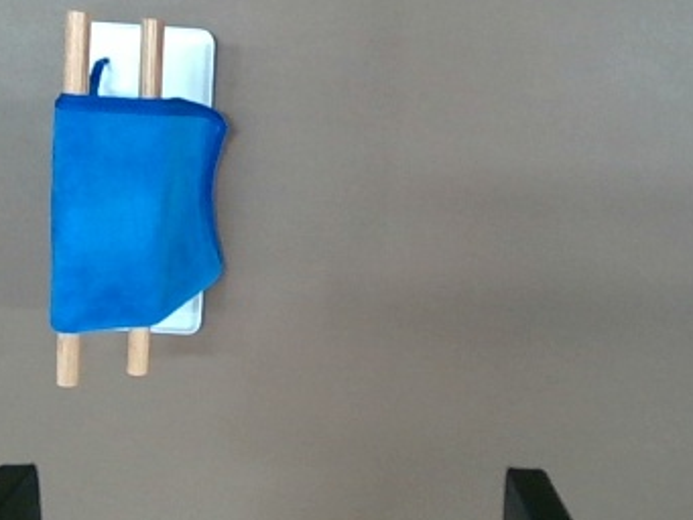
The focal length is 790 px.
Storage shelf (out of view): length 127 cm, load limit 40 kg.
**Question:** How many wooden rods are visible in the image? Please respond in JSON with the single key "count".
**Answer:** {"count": 2}

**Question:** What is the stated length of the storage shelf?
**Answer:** 127 cm

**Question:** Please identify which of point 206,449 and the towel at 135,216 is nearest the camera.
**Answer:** the towel at 135,216

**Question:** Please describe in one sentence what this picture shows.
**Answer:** A blue cloth is draped over two wooden rods and a pale tray-like object on a plain greyish-brown surface, with two dark gripper tips visible at the bottom edge.

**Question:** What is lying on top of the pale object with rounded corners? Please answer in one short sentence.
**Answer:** Two wooden rods and a blue cloth are lying on top of it.

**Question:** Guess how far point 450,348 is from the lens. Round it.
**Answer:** 66 cm

